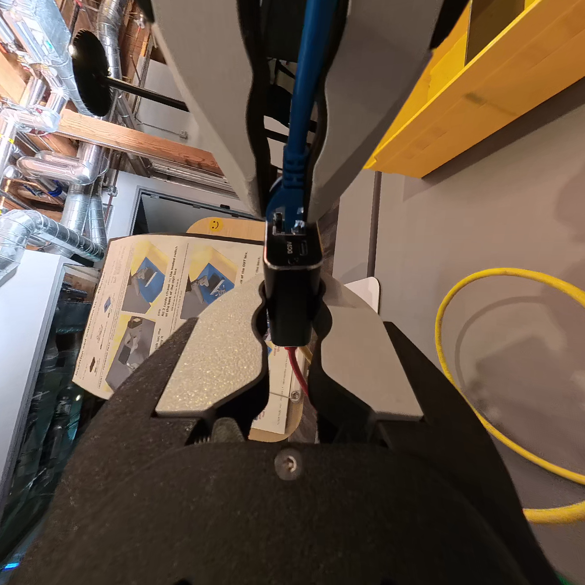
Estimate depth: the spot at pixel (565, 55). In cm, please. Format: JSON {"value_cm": 19.4}
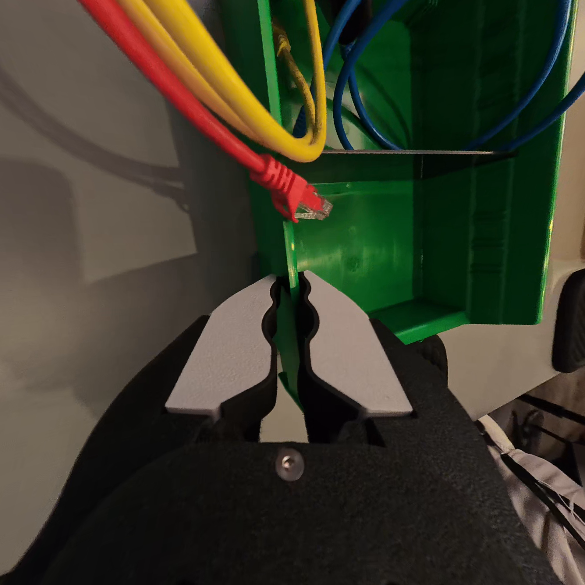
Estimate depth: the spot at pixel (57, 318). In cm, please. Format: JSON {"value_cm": 16.2}
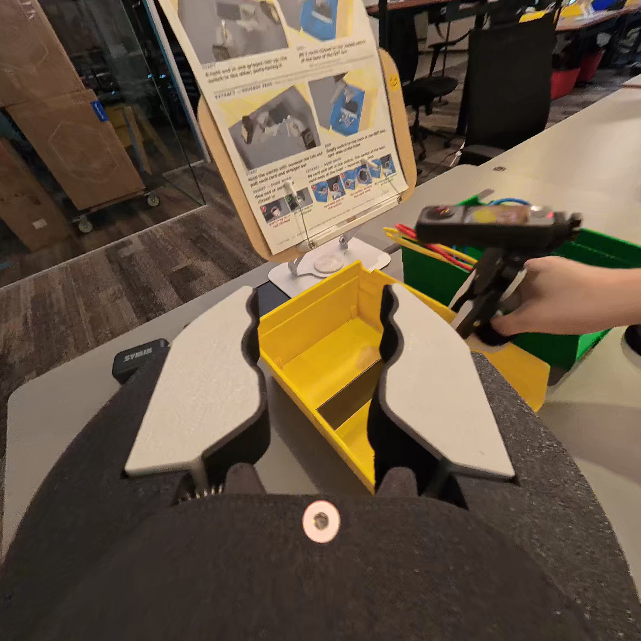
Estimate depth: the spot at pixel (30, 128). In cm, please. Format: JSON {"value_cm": 206.2}
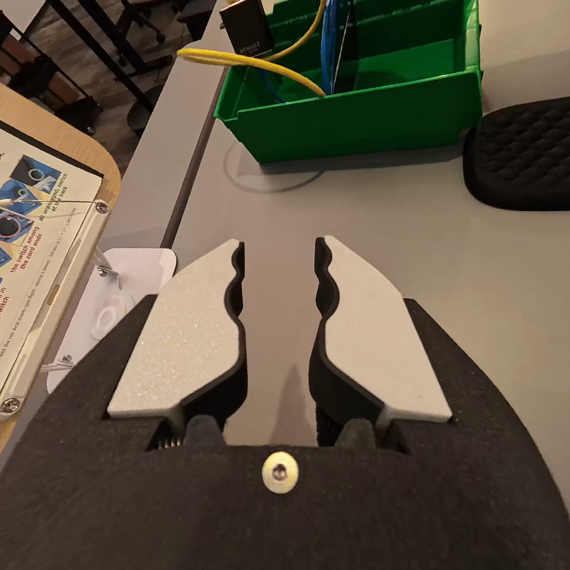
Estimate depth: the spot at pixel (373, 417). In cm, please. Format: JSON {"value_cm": 6.6}
